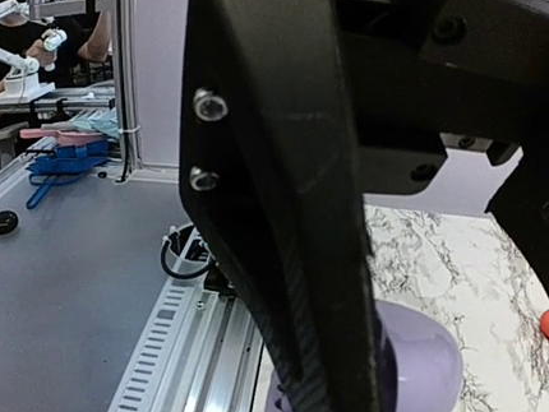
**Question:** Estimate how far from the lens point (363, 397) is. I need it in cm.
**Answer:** 4.9 cm

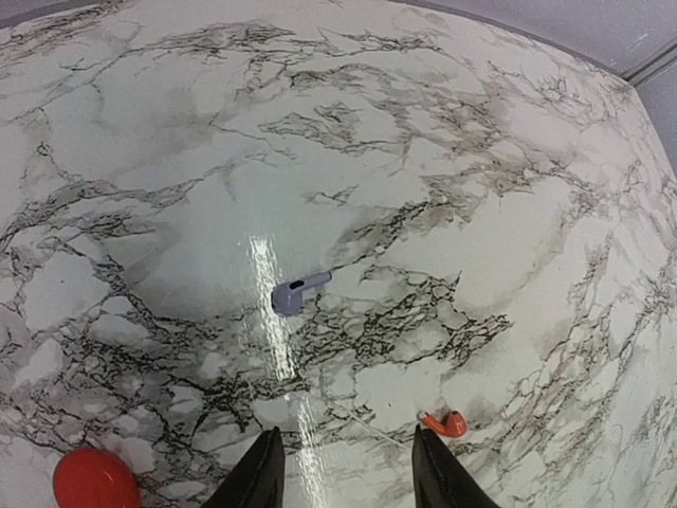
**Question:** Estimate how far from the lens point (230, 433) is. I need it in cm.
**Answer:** 16.7 cm

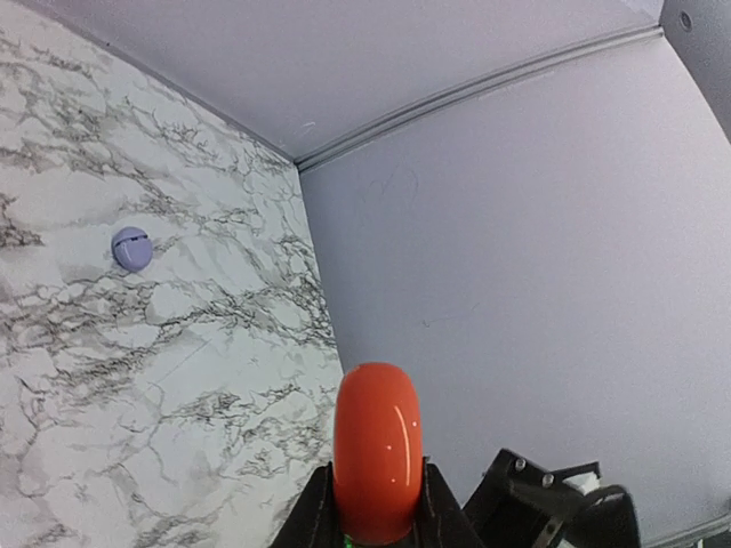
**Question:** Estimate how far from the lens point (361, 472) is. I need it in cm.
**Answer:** 7.5 cm

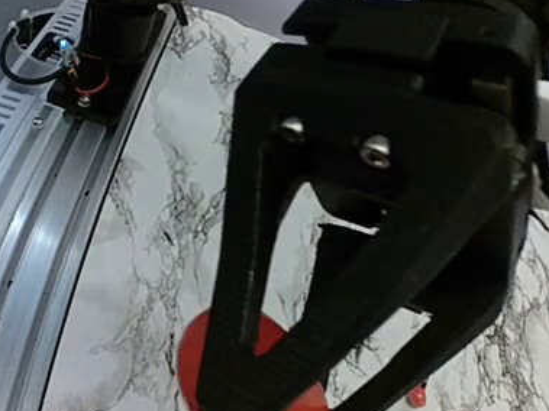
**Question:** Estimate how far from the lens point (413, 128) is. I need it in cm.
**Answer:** 9.5 cm

